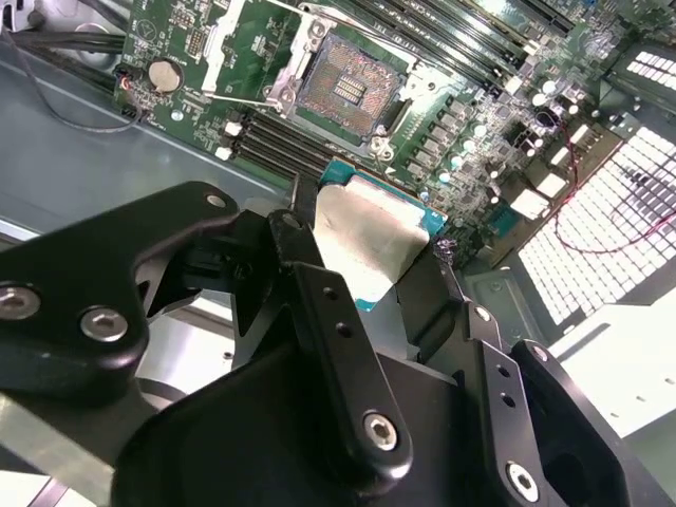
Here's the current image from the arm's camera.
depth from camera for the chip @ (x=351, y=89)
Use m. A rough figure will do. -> 0.28 meters
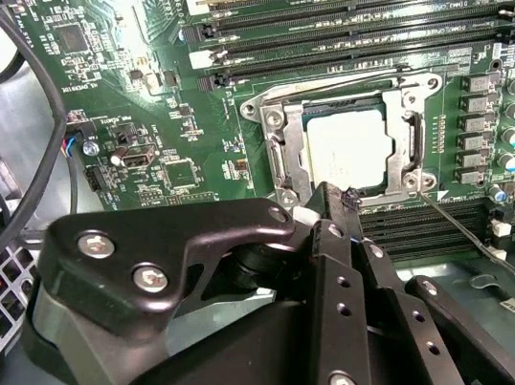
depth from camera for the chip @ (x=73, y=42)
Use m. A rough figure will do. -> 0.17 meters
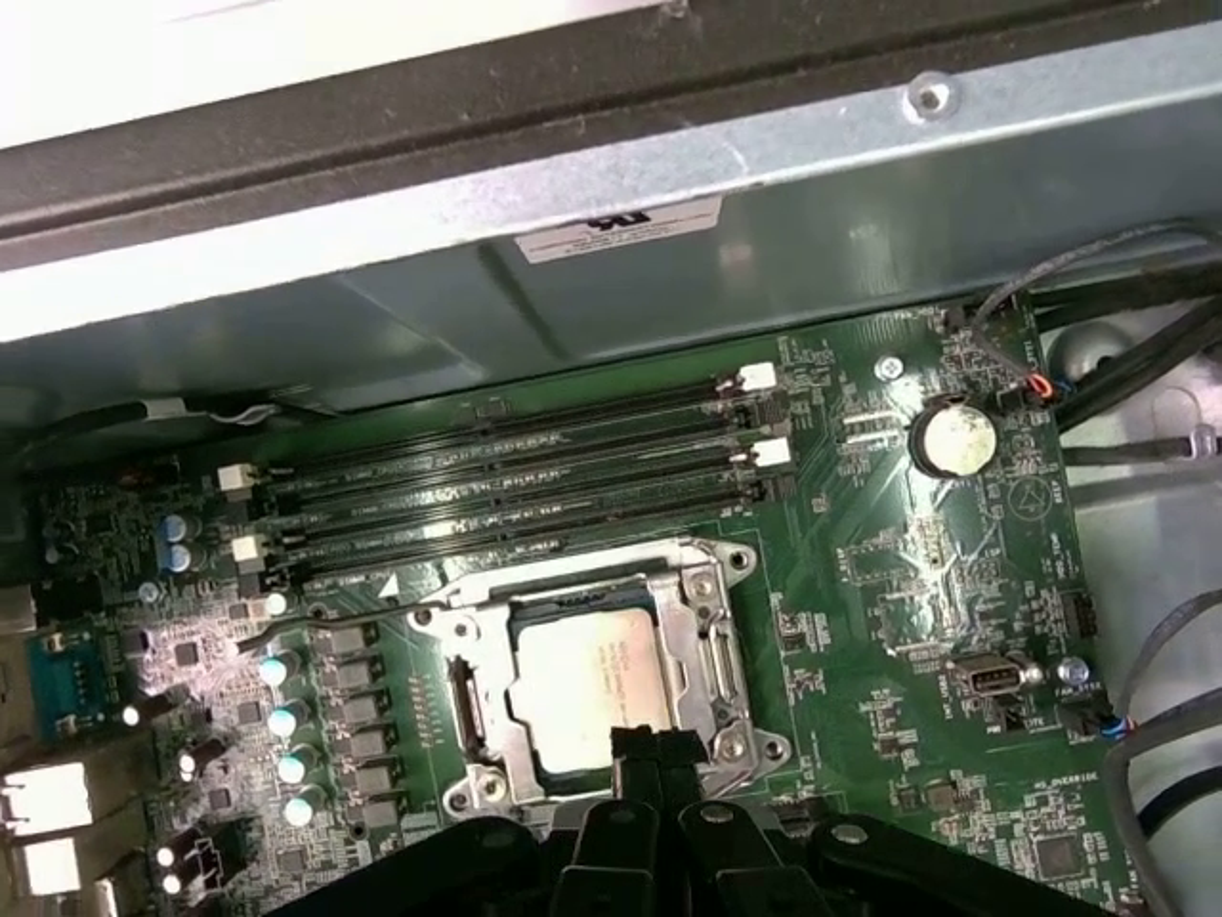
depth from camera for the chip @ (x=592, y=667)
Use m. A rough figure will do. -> 0.21 meters
